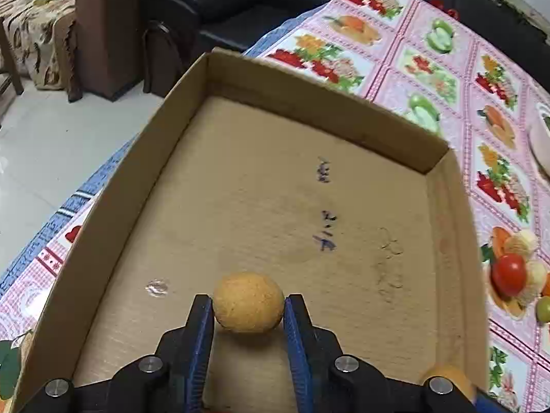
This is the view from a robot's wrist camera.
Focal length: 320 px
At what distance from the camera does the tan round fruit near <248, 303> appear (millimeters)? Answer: Depth: 114 millimeters.
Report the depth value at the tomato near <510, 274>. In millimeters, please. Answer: Estimated at 180 millimeters.
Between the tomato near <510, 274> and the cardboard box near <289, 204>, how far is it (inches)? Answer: Roughly 7.3 inches.
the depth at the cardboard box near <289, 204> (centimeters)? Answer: Close to 19.0 centimeters.
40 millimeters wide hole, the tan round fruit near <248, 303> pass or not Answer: yes
